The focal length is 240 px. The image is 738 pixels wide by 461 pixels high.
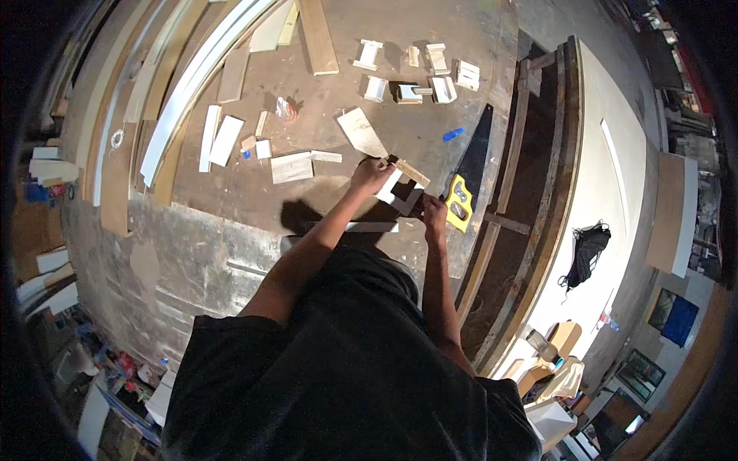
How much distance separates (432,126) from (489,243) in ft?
3.02

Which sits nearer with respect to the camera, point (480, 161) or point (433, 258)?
point (433, 258)

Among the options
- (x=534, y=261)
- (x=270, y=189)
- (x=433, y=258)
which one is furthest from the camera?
(x=534, y=261)

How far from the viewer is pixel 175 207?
1015mm

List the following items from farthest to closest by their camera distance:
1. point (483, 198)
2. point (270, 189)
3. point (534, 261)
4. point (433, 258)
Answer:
point (534, 261)
point (483, 198)
point (270, 189)
point (433, 258)

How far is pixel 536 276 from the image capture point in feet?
2.74

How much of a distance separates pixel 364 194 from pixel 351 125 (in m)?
0.21

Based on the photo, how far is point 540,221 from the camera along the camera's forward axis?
897 millimetres

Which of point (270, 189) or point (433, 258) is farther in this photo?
point (270, 189)

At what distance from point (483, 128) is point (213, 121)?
0.77 m

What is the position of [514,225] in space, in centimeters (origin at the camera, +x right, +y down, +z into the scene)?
(74.7, -2.2, 110.6)

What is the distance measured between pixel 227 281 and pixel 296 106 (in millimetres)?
1219

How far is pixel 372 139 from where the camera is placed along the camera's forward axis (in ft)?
1.89

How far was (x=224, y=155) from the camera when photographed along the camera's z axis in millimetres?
514

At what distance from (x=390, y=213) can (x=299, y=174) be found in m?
0.26

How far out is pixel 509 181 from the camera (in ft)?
3.98

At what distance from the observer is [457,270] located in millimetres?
698

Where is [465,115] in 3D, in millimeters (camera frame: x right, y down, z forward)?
(266, -334, 599)

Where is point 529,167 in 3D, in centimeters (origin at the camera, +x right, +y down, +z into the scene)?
(117.3, -46.6, 146.8)

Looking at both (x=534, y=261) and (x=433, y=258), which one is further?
(x=534, y=261)

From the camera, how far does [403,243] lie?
658 millimetres

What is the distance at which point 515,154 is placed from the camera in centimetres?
116.1

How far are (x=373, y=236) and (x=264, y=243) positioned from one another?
35.53 inches
